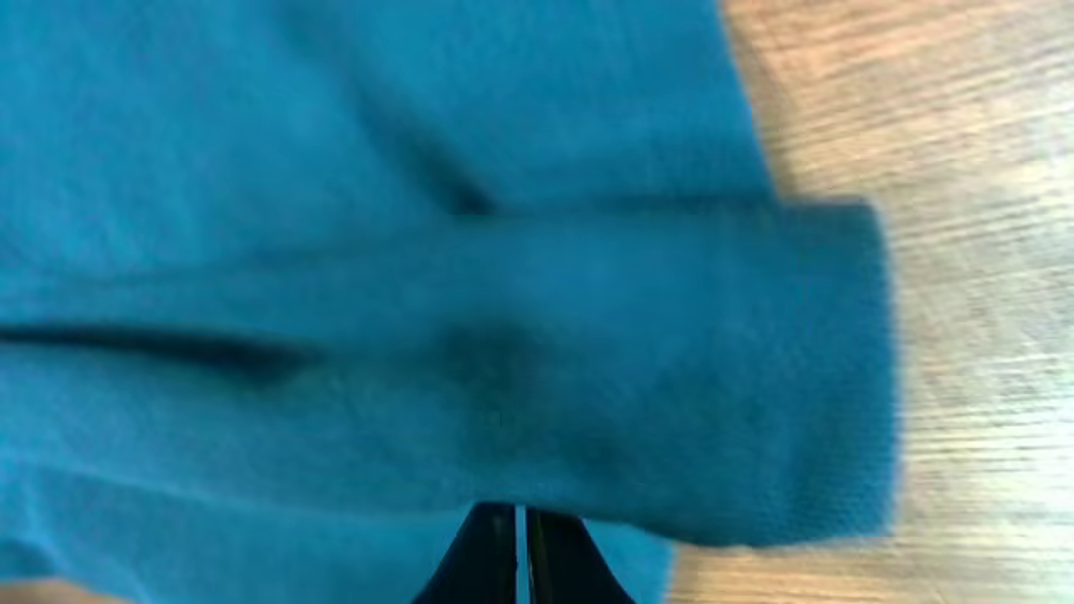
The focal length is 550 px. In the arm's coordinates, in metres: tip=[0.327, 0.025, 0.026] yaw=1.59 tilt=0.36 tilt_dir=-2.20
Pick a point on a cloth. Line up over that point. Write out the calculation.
Cloth: pixel (420, 279)
Spot straight below the gripper: (573, 421)
Offset right in the picture ≈ -0.037 m
Offset up in the picture ≈ 0.032 m
Picture right, in the arm's axes = (cos(yaw), sin(yaw)) = (cos(1.59), sin(1.59)) = (-0.019, 1.000)
Picture up, in the arm's axes = (-sin(yaw), cos(yaw)) = (-1.000, -0.019)
Move = offset right × picture right + offset up × picture up = -0.037 × (-0.019, 1.000) + 0.032 × (-1.000, -0.019) = (-0.031, -0.038) m
New position = tip + move = (0.327, 0.025) + (-0.031, -0.038) = (0.296, -0.013) m
Length of the move = √((-0.031)² + (-0.038)²) = 0.049 m
Lined up before moving (within 0.02 m)? 0.049 ≥ 0.02, so no
